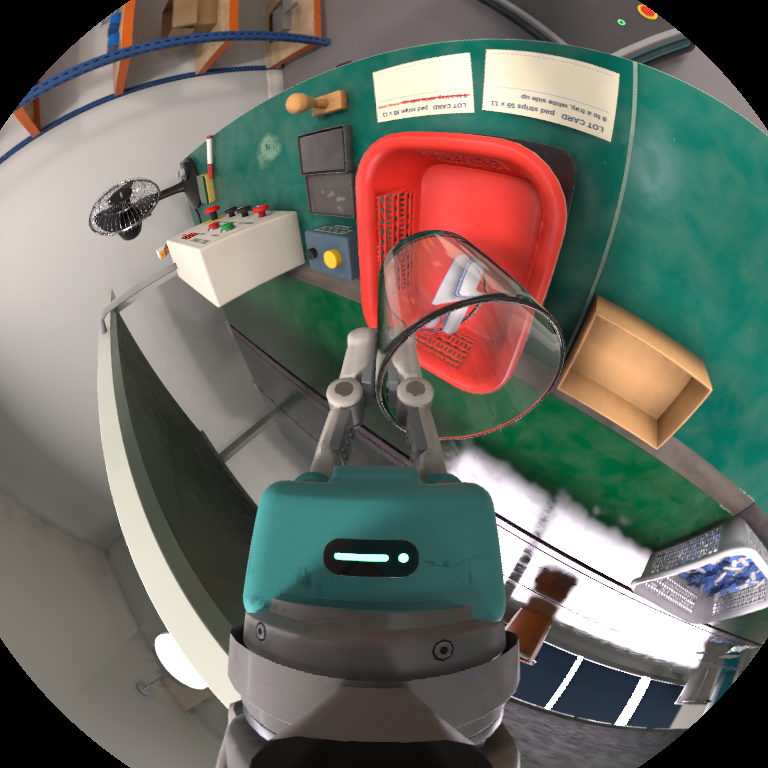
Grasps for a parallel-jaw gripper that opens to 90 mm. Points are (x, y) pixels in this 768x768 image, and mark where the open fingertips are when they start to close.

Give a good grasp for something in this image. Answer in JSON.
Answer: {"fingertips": [[306, 88], [308, 120]]}

